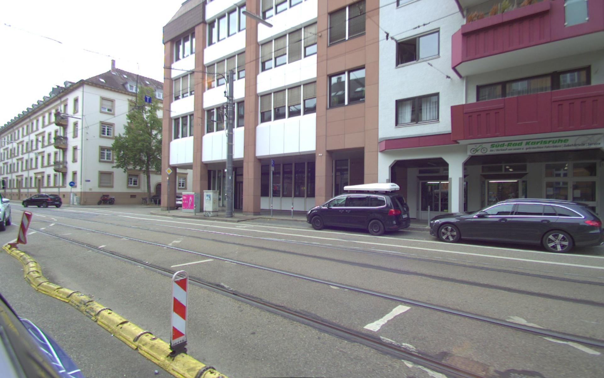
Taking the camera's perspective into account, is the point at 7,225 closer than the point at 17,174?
Yes

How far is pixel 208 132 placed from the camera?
80.6ft

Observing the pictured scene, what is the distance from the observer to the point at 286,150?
62.4ft

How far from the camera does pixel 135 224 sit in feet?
51.7

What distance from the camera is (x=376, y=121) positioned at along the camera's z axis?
15.3 metres

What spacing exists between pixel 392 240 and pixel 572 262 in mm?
4861

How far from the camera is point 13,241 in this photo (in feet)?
31.9

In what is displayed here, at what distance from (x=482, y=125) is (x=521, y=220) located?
3672mm

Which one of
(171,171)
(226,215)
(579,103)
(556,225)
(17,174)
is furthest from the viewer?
(17,174)

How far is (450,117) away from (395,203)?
4.45m

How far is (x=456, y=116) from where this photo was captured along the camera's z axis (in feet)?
38.8

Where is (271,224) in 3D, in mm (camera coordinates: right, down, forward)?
(-1395, 1932, 17272)

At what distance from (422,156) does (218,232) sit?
9334mm

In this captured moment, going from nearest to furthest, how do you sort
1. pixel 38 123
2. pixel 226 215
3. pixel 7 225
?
pixel 7 225 → pixel 226 215 → pixel 38 123

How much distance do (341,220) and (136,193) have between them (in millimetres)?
39538

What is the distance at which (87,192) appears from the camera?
3963 centimetres

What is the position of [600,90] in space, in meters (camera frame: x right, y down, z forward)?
(9.00, -2.80, 9.31)

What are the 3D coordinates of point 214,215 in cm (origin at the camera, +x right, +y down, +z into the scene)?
(-542, 175, 2047)

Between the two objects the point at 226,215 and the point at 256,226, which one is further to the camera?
the point at 226,215

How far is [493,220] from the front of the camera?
9.78 meters

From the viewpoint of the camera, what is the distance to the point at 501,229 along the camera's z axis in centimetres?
962

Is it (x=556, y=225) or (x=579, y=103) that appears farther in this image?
(x=579, y=103)

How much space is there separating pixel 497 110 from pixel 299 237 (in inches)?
323
